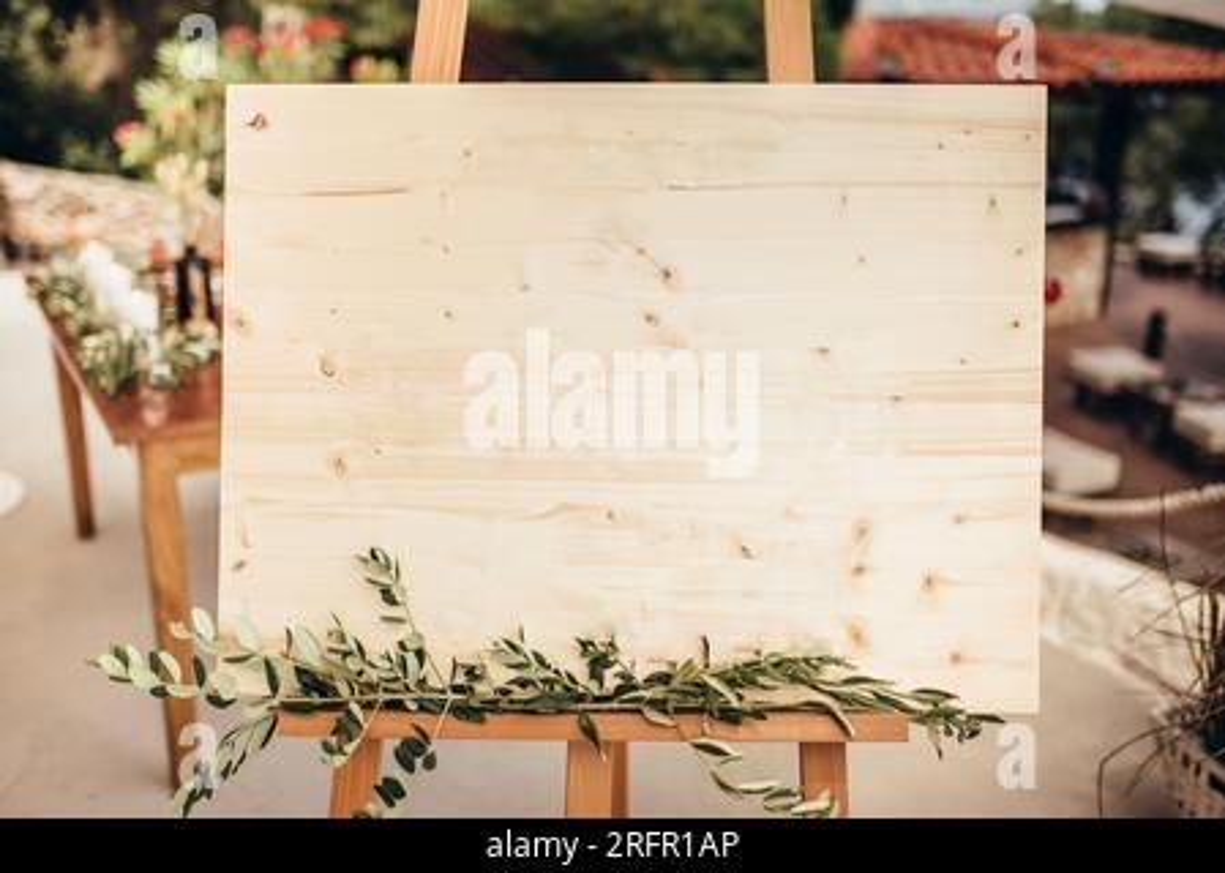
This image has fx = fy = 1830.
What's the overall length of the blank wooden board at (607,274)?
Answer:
0.86 m
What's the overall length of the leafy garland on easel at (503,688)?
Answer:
0.95 m
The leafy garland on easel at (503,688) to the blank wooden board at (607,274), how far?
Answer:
0.45 m
